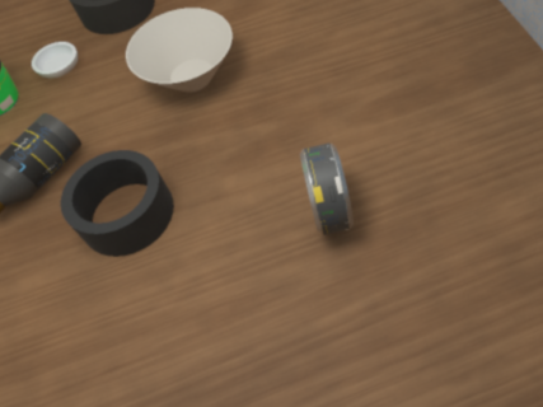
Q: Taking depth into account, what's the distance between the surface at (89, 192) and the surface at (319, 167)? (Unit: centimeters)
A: 25.9
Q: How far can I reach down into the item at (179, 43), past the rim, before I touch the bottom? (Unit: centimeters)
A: 5.1
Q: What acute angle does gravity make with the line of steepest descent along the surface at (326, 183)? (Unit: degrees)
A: 62
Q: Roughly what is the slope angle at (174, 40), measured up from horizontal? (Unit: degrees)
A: 55
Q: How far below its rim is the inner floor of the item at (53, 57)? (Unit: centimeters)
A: 1.2
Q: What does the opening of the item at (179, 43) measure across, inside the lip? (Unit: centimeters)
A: 12.2
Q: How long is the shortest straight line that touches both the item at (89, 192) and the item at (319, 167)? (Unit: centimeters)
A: 14.3
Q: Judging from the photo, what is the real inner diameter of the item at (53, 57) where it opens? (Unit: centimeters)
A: 4.9
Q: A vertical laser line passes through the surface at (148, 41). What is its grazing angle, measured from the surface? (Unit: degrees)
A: 33
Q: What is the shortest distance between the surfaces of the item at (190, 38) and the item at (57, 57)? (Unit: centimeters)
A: 10.7
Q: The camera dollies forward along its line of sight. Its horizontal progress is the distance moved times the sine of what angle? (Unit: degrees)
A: 34
